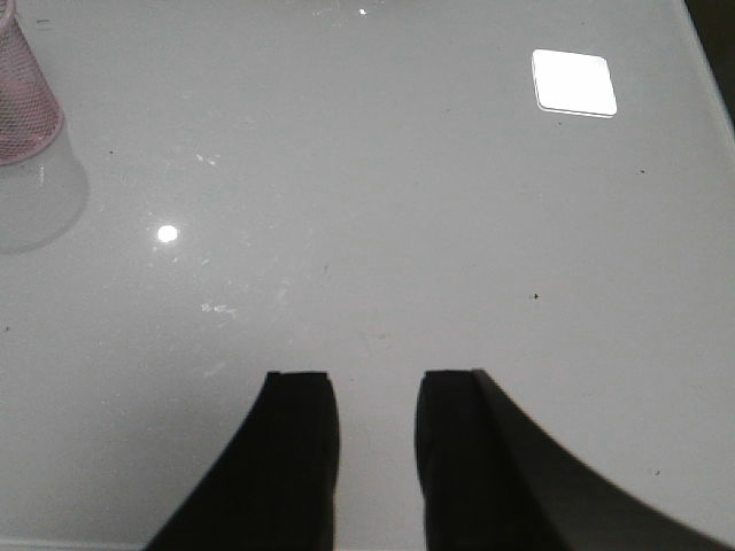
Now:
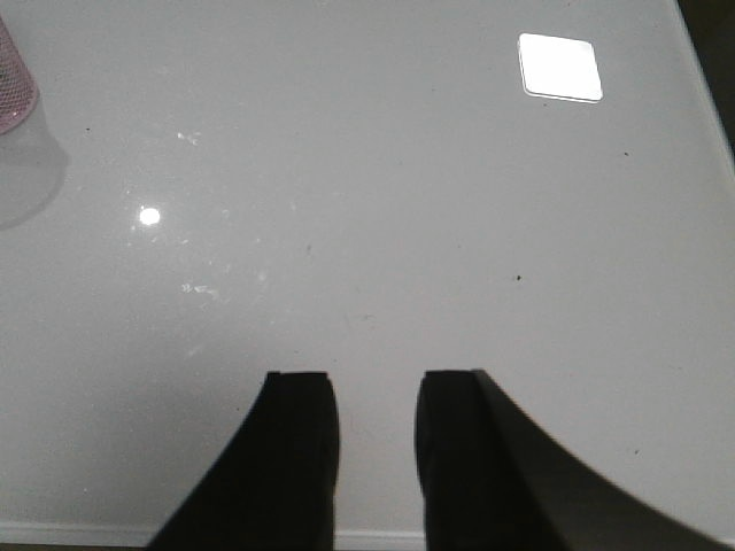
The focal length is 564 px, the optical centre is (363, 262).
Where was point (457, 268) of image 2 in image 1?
[473, 285]
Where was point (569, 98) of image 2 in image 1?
[583, 113]
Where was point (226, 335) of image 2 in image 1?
[245, 354]
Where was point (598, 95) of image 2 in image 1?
[613, 110]
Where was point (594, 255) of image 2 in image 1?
[611, 272]
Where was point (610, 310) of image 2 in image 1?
[628, 328]
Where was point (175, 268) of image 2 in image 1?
[194, 287]
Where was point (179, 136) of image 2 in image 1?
[199, 158]
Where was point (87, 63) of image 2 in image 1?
[111, 88]
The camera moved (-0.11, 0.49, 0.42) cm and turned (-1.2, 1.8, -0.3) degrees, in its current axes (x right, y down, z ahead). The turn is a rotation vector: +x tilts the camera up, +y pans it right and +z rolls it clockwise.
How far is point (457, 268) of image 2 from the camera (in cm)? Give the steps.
Match in image 1: (473, 285)
Lens distortion: small
Without the rotation = (473, 285) rotated by (1.2, -1.8, 0.3) degrees = (455, 274)
Disparity in y = 274 − 268 = 6 px, too small to triangulate
Depth ≈ 40.2 cm
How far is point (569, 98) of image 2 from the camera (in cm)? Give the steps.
Match in image 1: (583, 113)
Lens distortion: small
Without the rotation = (583, 113) rotated by (1.2, -1.8, 0.3) degrees = (565, 103)
Disparity in y = 103 − 98 = 5 px, too small to triangulate
Depth ≈ 49.7 cm
